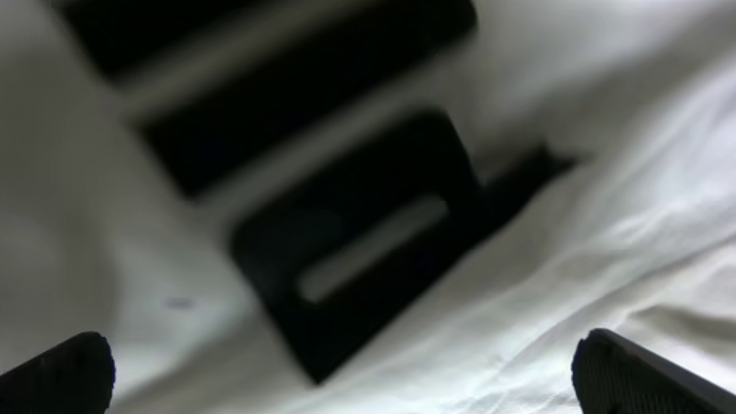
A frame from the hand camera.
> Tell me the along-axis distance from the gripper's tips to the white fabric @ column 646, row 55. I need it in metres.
It's 0.061 m.
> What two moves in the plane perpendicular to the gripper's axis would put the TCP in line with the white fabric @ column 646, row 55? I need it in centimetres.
Move 8.1 cm to the right and 4.6 cm up.
